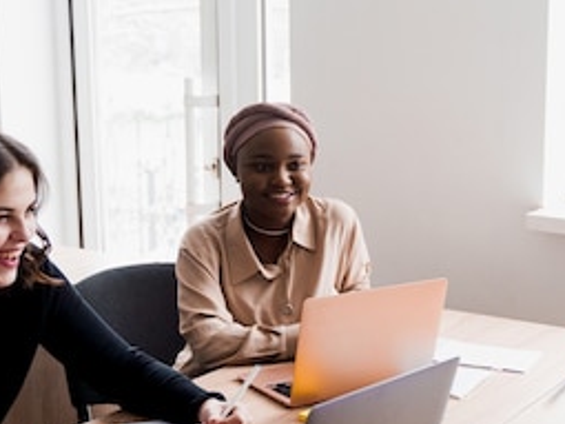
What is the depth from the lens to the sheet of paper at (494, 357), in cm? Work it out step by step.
Opposite edges: (435, 349), (535, 364)
True size across the view ≈ 21.4 cm
Apparent size = √((535 - 435)² + (364 - 349)²) = 101 px
Focal length ≈ 1130 px
Distance = focal length × true size / apparent size = 1130 × 21.4 / 101 = 239.4 cm
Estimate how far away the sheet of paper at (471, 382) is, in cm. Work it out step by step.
Opposite edges: (452, 398), (487, 369)
True size across the view ≈ 8.9 cm
Apparent size = √((487 - 452)² + (398 - 369)²) = 45 px
Distance = focal length × true size / apparent size = 1130 × 8.9 / 45 = 223.5 cm
